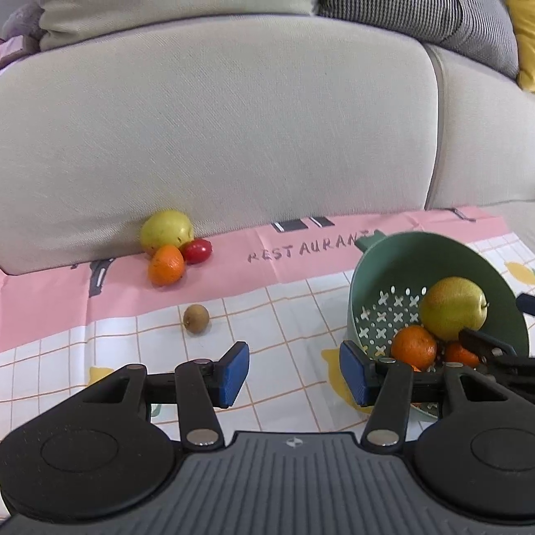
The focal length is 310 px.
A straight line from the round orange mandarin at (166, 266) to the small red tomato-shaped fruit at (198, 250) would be 5 centimeters long.
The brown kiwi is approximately 3 centimeters in width.
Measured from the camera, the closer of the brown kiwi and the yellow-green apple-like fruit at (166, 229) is the brown kiwi.
